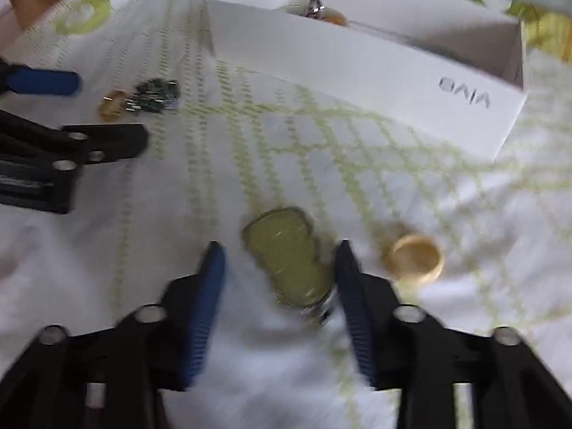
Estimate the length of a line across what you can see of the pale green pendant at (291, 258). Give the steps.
Physical size ≈ 2.4 cm
Edge pixels: (266, 275), (319, 240)
Apparent size = √((319 − 266)² + (275 − 240)²) = 64 px
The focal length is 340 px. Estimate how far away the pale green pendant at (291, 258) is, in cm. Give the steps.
Distance = focal length × physical size ÷ apparent size = 340 × 2.4 ÷ 64 = 12.8 cm
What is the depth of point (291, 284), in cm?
11.6
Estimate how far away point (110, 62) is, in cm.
23.3
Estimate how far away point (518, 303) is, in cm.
10.2
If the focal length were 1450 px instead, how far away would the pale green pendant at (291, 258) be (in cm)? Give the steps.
Distance = focal length × physical size ÷ apparent size = 1450 × 2.4 ÷ 64 = 54.4 cm
